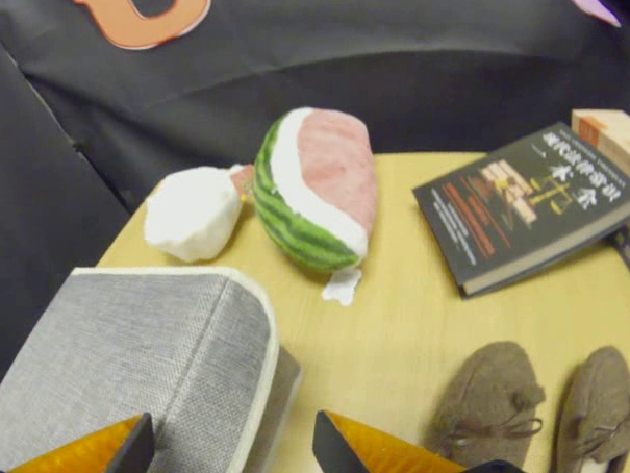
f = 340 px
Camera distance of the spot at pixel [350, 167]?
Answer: About 38.0 centimeters.
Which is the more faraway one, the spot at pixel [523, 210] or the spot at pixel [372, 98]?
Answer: The spot at pixel [372, 98].
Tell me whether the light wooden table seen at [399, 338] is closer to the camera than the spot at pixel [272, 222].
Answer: Yes.
